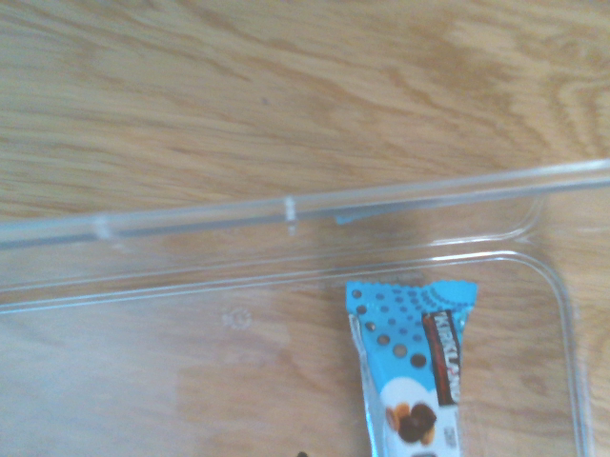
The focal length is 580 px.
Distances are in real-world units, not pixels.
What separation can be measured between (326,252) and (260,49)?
70mm

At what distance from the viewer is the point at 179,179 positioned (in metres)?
0.191

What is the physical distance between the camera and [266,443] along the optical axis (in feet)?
0.631

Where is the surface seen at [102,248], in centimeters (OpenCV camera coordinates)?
(-6.6, 0.8, 18.9)

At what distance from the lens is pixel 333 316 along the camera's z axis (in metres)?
0.194

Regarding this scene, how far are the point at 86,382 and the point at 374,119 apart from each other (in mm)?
128

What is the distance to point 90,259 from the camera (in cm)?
19.0

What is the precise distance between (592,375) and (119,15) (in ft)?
0.646

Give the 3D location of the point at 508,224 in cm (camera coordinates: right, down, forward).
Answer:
(6.9, 0.0, 19.9)

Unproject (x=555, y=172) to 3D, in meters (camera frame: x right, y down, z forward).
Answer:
(0.084, -0.017, 0.198)

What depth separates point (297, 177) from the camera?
0.193 m

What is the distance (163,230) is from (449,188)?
0.096 m

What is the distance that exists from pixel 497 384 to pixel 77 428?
0.456 ft

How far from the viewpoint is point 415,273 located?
7.74 inches

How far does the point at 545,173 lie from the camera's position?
0.647 ft

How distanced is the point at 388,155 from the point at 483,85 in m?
0.040

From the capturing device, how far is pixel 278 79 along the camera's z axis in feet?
0.625

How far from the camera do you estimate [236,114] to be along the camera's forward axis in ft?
0.625
